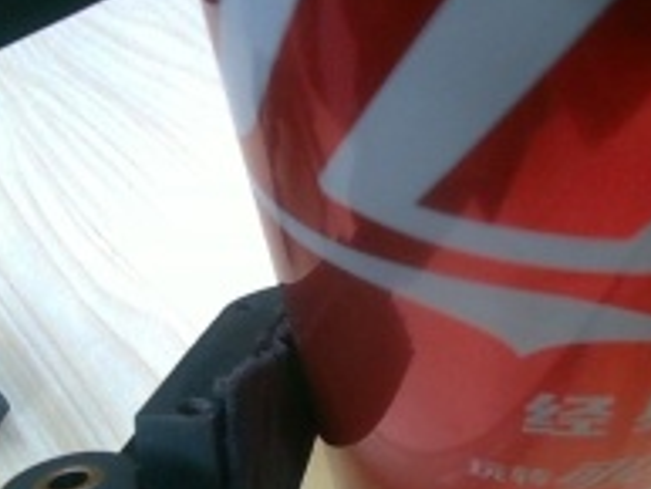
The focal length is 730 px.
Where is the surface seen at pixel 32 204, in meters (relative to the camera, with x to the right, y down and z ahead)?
(-0.134, -0.018, 0.367)

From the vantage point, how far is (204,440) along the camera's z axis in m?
0.07

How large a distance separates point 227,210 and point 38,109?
133 mm

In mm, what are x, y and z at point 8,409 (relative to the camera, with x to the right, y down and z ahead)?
(-114, 61, 286)

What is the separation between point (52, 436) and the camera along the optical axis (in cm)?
29.0

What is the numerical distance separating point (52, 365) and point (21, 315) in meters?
0.03

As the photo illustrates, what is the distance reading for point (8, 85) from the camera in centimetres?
42.5

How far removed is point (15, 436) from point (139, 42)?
0.23 metres

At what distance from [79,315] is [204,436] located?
271 millimetres

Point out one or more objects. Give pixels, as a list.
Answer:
- red soda can [612,214]

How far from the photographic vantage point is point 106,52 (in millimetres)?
430

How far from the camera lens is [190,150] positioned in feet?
1.22

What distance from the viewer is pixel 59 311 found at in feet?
1.07

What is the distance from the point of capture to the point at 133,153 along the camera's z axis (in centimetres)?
37.7

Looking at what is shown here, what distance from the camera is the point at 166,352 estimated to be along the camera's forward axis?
30.3cm
